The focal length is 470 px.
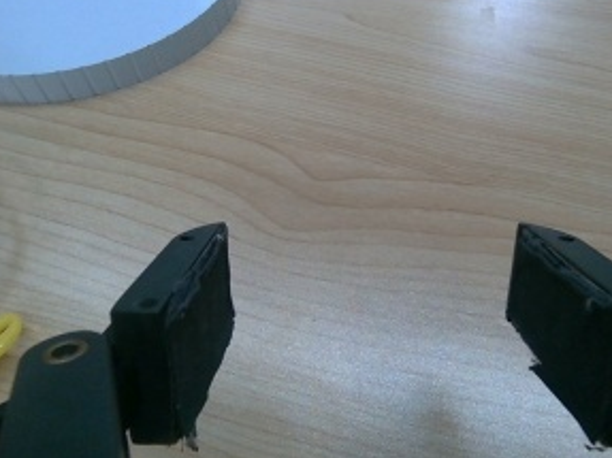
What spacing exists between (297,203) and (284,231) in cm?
1.3

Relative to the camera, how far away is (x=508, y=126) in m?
0.19

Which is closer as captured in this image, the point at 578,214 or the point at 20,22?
the point at 578,214

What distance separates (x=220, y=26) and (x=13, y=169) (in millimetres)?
118

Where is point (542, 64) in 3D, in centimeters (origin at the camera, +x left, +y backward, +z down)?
(-11.1, -21.1, -7.7)

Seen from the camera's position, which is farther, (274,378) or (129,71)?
(129,71)

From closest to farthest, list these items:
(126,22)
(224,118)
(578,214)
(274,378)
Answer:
1. (274,378)
2. (578,214)
3. (224,118)
4. (126,22)

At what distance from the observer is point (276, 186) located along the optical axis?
180mm

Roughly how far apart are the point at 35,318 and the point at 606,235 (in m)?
0.20

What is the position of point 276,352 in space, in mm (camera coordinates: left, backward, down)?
(9, -144, 38)

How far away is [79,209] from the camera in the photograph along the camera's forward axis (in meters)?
0.18

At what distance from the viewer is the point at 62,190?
18.5cm

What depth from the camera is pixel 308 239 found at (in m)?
0.17

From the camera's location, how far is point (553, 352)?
8.1cm

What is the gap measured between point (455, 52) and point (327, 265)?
0.13 metres

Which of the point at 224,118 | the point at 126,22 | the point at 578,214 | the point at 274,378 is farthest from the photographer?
the point at 126,22

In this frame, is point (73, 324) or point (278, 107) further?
point (278, 107)

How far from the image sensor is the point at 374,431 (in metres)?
0.13

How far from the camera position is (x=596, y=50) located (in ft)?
0.70

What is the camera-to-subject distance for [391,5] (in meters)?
0.24

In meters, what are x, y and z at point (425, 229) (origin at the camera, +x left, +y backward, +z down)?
(-0.043, -0.165, 0.000)

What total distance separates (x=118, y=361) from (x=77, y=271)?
4.26 inches

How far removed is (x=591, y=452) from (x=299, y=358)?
0.09 metres
